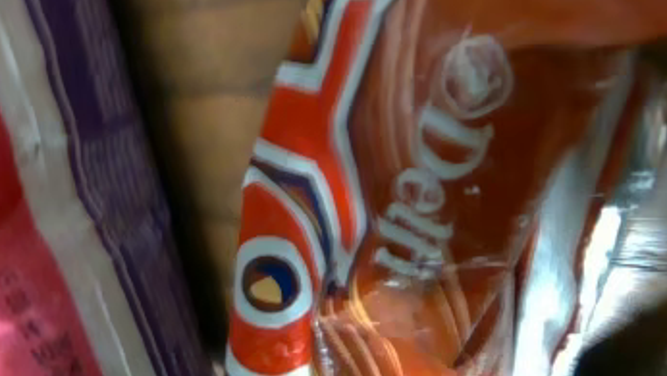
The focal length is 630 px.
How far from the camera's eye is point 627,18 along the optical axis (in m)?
0.06

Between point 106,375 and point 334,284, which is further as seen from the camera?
point 106,375

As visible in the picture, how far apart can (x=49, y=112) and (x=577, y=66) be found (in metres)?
0.07

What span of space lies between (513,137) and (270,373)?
4.4cm

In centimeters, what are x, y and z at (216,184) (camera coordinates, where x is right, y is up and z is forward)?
(-2.1, 0.1, 11.4)

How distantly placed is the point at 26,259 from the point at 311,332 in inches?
1.78

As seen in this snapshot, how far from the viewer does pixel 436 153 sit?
0.215 ft

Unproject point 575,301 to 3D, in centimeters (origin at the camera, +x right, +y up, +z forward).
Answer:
(2.8, -1.3, 7.2)

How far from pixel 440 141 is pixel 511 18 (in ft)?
0.05

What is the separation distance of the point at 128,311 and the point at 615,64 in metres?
0.09

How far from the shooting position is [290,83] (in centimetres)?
7.1

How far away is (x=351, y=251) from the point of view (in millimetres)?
72

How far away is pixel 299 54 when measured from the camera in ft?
0.23

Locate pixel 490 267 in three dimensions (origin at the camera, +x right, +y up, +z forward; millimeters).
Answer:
(17, -9, 68)

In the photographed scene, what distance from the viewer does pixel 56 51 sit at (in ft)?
0.31

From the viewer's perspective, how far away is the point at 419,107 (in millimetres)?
65

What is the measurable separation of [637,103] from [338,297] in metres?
0.04

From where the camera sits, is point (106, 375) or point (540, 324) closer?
point (540, 324)

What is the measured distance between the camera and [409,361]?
0.07 m

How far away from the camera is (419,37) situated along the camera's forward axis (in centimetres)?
6.4

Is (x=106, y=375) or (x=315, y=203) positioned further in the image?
(x=106, y=375)
